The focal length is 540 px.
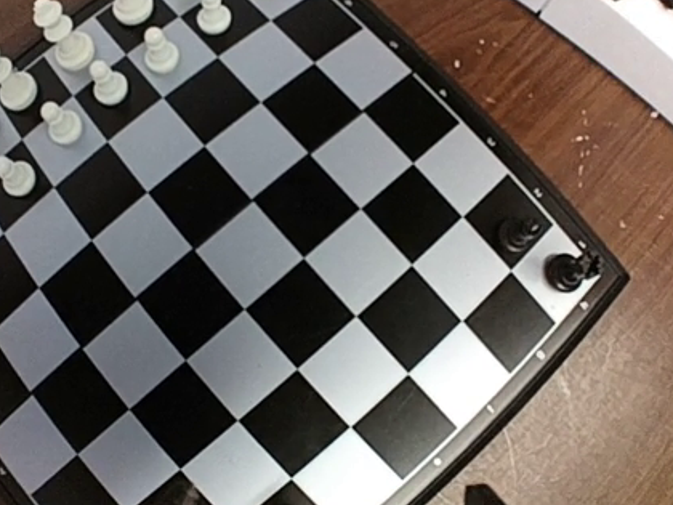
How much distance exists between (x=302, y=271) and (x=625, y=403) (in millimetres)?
172

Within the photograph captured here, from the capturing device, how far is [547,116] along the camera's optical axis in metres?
0.260

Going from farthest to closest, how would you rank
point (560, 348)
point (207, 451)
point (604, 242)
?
point (604, 242), point (560, 348), point (207, 451)

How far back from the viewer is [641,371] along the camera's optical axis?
23.9 centimetres

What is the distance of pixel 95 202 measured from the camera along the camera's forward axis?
0.215 m

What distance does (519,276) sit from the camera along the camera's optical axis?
0.225 meters

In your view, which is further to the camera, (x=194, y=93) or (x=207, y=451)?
(x=194, y=93)

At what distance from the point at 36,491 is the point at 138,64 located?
0.641ft

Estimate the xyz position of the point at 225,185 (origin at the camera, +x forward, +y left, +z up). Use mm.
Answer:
(221, 46, 28)

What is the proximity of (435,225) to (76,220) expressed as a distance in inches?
6.04

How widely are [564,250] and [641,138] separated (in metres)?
0.097

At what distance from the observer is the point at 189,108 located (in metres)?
0.226

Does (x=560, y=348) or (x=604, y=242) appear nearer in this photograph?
(x=560, y=348)

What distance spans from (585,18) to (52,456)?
33.2 centimetres

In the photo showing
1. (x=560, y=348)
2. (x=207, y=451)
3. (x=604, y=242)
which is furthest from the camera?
(x=604, y=242)

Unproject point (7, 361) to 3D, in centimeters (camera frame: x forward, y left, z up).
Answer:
(19.9, 14.0, -4.8)

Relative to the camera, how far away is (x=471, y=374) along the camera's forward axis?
0.707 ft

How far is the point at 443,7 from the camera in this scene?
0.267m

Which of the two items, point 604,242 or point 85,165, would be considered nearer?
point 85,165

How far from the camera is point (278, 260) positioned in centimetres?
21.7

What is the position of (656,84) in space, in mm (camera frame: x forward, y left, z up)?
(252, -176, 91)

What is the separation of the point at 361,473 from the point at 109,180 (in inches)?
6.33

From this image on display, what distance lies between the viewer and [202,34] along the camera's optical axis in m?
0.233
